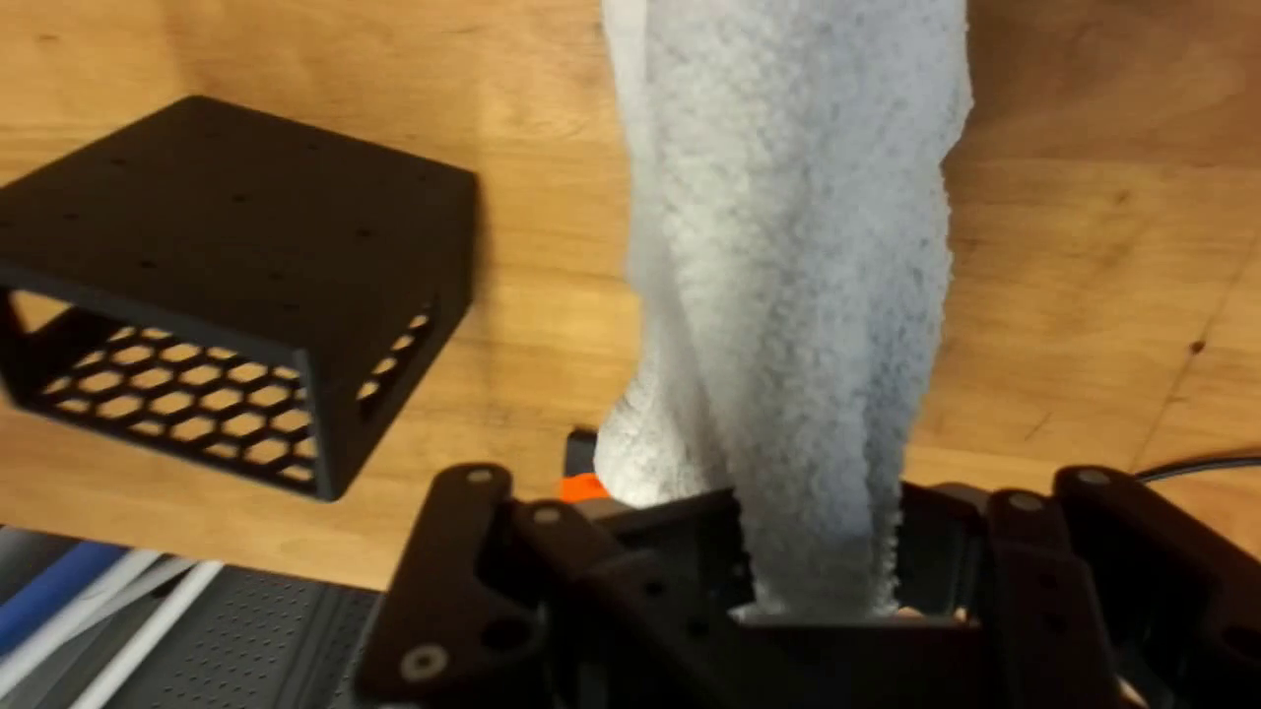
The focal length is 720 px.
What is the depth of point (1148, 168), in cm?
25.7
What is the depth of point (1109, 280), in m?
0.29
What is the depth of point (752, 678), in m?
0.07
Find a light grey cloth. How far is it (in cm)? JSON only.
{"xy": [794, 99], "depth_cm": 11.0}
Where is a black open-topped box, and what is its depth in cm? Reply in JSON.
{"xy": [247, 242], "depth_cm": 25.9}
